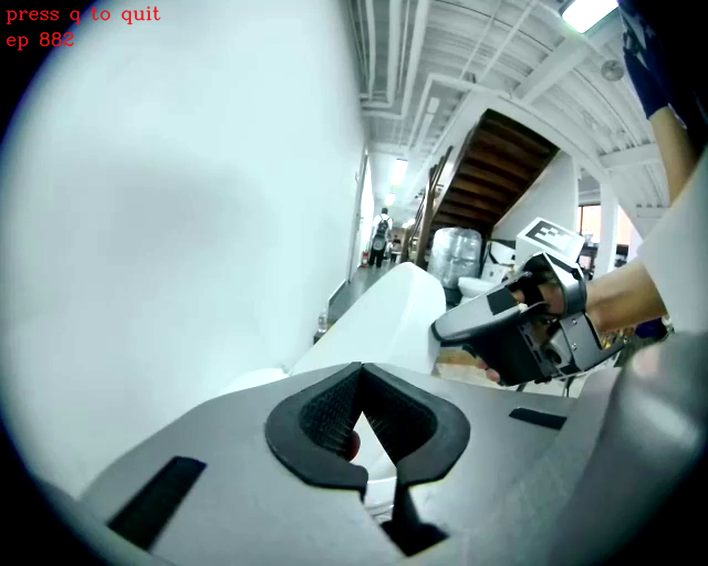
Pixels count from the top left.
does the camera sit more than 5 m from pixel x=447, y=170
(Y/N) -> N
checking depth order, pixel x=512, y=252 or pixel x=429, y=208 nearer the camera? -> Pixel x=512, y=252
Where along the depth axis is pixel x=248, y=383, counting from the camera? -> 0.41 m
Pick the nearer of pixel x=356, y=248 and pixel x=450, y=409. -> Pixel x=450, y=409
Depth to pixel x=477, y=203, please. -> 2.35 m
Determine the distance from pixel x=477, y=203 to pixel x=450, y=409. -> 3.33 m
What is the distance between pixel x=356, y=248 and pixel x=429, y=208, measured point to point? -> 1.66 m
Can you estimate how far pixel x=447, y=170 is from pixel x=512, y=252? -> 1.66 m
